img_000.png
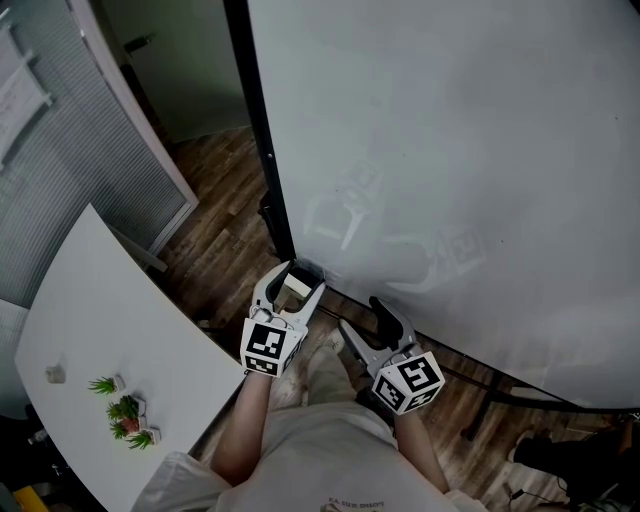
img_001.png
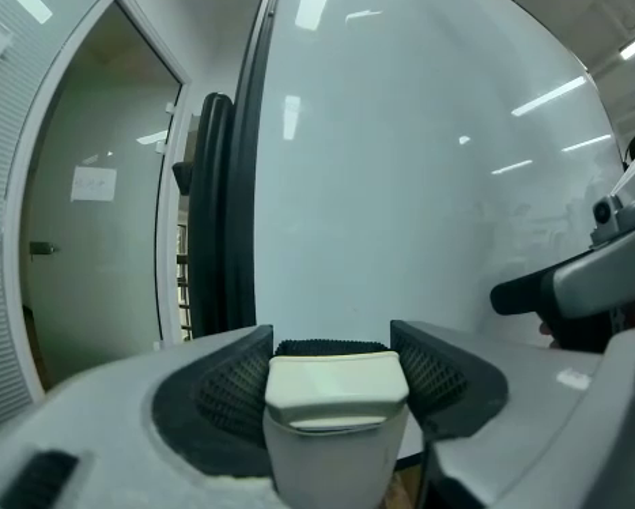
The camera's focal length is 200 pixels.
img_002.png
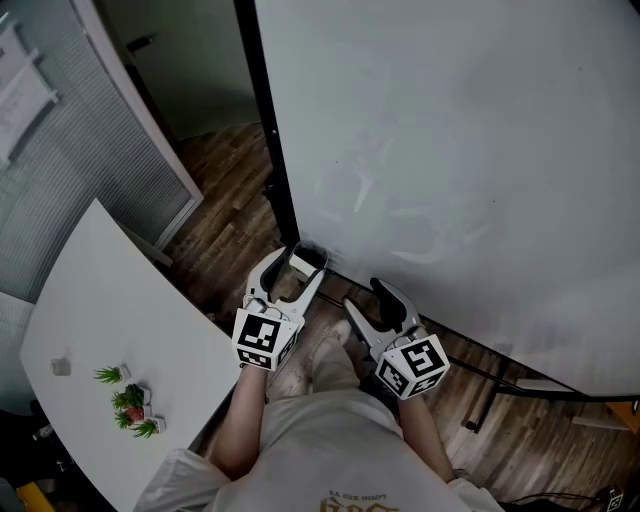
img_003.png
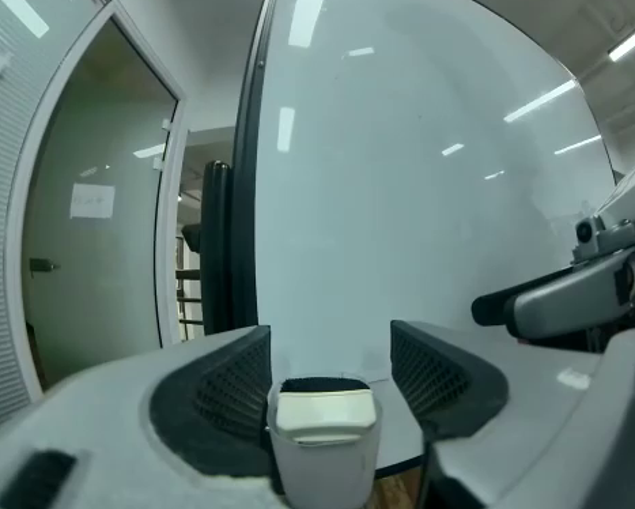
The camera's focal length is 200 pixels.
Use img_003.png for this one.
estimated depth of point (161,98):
1037 millimetres.
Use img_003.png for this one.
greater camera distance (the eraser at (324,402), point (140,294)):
Point (140,294).
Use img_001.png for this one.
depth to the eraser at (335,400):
60 millimetres.
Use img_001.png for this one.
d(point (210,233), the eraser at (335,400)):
103 millimetres.
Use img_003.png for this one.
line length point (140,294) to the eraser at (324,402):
1552 millimetres.
